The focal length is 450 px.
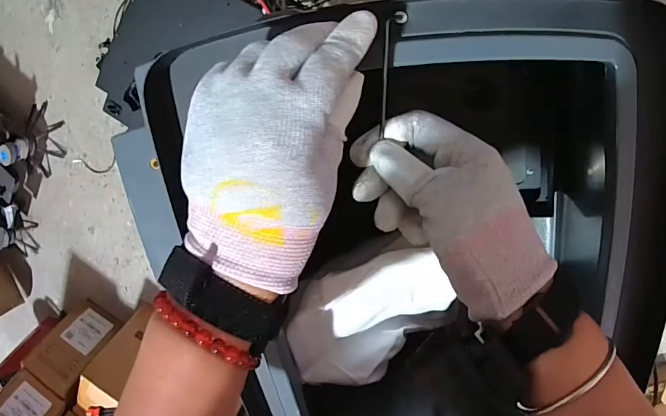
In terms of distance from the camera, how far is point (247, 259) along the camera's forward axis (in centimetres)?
19.9

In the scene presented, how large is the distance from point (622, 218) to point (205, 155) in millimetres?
248

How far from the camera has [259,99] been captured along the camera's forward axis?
181mm

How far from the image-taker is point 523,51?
0.752 ft

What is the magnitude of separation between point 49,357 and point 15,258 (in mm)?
449

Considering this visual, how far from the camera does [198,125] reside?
20.0 cm

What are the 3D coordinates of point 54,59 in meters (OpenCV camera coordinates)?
(-0.715, -0.418, 0.947)

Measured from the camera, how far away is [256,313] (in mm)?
208

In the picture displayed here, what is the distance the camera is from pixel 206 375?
19.4cm

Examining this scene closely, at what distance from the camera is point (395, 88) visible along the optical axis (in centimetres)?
46.4

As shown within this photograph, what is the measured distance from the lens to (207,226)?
200 millimetres

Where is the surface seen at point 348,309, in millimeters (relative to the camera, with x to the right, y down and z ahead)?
(14, 96, 419)

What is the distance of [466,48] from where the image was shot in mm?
238

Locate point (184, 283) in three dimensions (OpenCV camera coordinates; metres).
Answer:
(-0.068, 0.032, 0.194)

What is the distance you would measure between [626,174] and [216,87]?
239 millimetres
